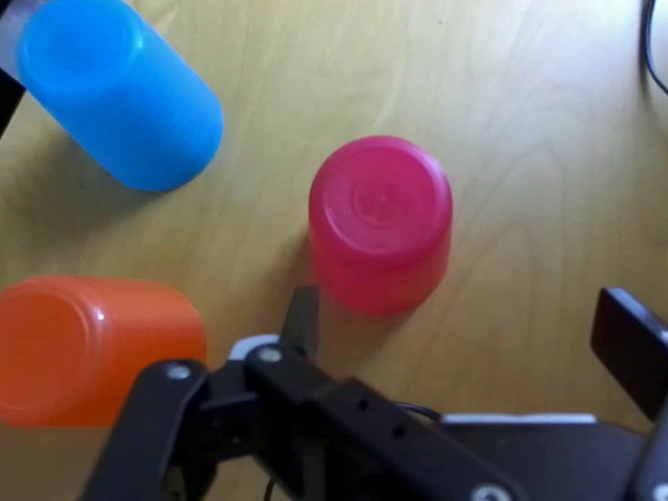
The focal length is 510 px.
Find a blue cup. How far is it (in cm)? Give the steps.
Pixel: (125, 97)
Edge pixels: (72, 137), (167, 42)
Span in pixels = √((167 − 72)² + (137 − 42)²) = 134 px
Physical span ≈ 6.3 cm
Depth = focal length × physical span ÷ span in pixels = 510 × 6.3 ÷ 134 = 24.0 cm
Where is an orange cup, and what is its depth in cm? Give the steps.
Pixel: (82, 352)
Edge pixels: (84, 277), (84, 426)
Span in pixels = 426 − 277 = 149 px
Physical span ≈ 5.9 cm
Depth = focal length × physical span ÷ span in pixels = 510 × 5.9 ÷ 149 = 20.2 cm
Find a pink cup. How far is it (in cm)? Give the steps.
Pixel: (381, 223)
Edge pixels: (308, 228), (451, 228)
Span in pixels = 451 − 308 = 143 px
Physical span ≈ 5.5 cm
Depth = focal length × physical span ÷ span in pixels = 510 × 5.5 ÷ 143 = 19.6 cm
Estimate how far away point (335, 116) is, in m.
0.297
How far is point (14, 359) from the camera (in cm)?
18.9
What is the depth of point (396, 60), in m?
0.303
